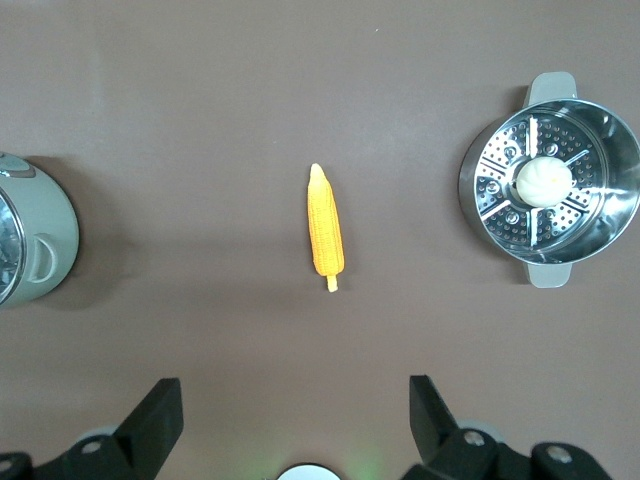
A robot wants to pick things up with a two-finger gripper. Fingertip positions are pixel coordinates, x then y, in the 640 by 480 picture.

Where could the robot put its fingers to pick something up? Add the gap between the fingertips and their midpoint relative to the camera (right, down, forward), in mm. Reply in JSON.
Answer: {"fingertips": [[537, 211], [544, 153]], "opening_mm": 90, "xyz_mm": [341, -92, 600]}

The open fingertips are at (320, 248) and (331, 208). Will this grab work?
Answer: No

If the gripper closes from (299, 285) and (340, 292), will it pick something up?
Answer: No

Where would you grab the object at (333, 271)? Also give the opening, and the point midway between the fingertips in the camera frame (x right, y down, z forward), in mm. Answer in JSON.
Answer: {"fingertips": [[304, 230], [345, 225]], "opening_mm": 68, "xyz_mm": [4, -23, 642]}

